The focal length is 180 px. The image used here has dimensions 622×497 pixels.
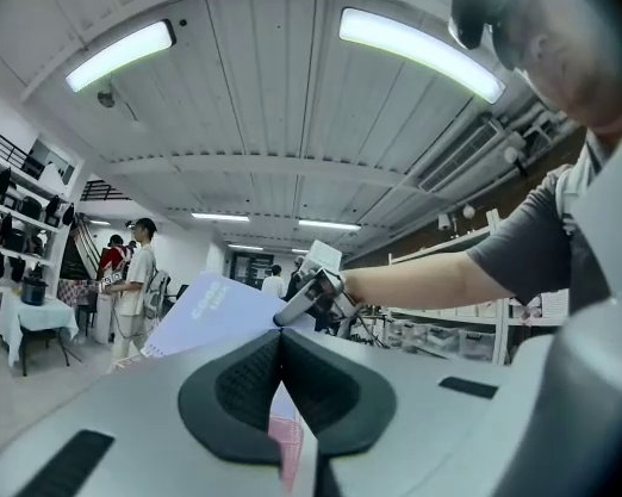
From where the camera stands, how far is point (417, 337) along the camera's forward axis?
215.6 centimetres

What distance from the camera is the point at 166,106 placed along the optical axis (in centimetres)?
119.1

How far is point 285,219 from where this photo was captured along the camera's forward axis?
405.4 centimetres

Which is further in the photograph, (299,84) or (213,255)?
(213,255)

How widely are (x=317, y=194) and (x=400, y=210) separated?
5.580ft

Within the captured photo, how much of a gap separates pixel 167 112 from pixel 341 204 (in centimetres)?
304.0

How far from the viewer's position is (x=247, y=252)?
184.44 inches

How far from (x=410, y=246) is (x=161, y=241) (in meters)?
6.282

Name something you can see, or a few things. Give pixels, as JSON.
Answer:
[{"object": "notebook", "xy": [211, 309]}]

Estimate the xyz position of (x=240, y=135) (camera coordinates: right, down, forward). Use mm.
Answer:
(-786, -1330, 1767)

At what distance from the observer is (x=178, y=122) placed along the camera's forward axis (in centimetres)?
142.5

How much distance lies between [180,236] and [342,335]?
15.750ft

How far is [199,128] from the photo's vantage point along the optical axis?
157.9 cm

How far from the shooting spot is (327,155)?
7.048ft

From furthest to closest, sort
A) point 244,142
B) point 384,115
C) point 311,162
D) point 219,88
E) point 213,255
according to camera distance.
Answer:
point 213,255 → point 311,162 → point 244,142 → point 384,115 → point 219,88

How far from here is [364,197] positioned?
3.068 meters

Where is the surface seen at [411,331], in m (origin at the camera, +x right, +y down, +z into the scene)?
(1.408, 1.133, 2.255)

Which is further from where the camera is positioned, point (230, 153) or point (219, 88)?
point (230, 153)
